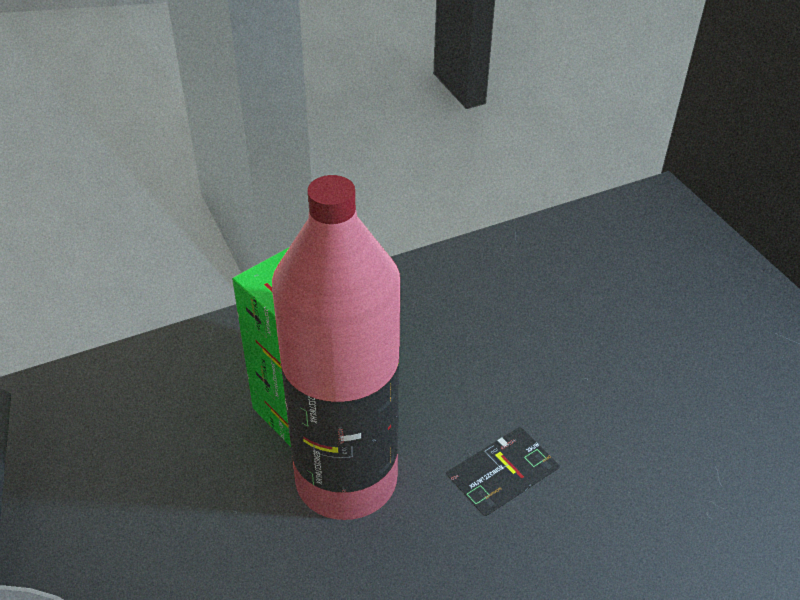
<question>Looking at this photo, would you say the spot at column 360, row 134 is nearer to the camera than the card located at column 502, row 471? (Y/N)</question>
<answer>N</answer>
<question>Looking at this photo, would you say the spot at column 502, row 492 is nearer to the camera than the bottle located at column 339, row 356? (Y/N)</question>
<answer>N</answer>
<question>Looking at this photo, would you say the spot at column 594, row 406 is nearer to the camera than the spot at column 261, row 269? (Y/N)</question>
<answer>N</answer>
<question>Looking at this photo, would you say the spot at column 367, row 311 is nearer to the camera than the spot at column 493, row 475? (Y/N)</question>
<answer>Y</answer>
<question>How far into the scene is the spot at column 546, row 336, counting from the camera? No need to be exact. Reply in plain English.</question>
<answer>The camera's distance to the spot at column 546, row 336 comes out to 921 mm.</answer>
